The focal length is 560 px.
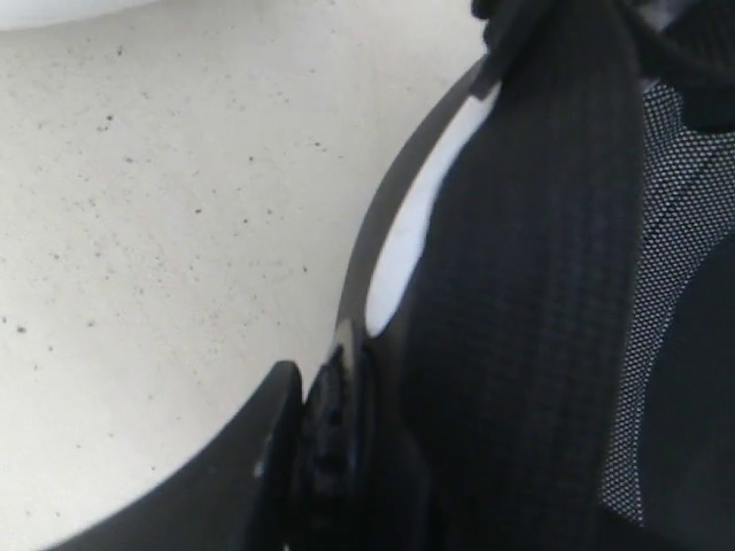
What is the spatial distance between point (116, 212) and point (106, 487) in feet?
0.29

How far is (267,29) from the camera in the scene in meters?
0.19

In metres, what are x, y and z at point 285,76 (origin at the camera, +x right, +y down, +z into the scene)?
(-0.028, -0.060, 0.195)

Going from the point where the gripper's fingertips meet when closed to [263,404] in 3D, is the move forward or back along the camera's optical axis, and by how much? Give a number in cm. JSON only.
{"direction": "back", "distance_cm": 2.4}

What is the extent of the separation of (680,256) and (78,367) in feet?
0.67

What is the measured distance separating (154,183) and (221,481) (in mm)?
129

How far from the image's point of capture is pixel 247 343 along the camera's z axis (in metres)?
0.20

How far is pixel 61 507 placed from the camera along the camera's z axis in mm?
178

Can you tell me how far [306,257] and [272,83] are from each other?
0.201ft

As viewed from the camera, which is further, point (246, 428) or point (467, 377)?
point (246, 428)

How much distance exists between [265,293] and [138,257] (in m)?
0.04

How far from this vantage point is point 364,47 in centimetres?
20.7

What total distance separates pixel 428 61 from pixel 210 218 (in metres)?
0.10

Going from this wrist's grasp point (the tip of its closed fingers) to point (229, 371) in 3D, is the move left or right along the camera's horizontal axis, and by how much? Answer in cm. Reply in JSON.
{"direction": "left", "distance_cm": 4.7}

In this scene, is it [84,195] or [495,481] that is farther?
[84,195]

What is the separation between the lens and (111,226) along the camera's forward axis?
6.97 inches

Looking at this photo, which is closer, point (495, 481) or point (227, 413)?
point (495, 481)

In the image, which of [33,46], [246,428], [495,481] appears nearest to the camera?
[495,481]

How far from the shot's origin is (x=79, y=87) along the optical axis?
17.0 cm

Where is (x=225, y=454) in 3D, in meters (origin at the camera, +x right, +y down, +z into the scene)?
(-0.020, 0.029, 0.081)

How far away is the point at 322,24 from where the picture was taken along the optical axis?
199mm

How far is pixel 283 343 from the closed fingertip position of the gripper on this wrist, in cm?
8.8

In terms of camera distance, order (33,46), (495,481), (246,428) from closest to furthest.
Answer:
(495,481), (246,428), (33,46)

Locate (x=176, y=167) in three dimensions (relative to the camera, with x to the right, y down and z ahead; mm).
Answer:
(-61, -27, 183)

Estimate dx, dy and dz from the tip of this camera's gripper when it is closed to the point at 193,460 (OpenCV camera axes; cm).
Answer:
(-2.4, -0.3, -4.0)

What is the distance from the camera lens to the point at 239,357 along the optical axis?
197mm

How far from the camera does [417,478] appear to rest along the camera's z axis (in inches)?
2.77
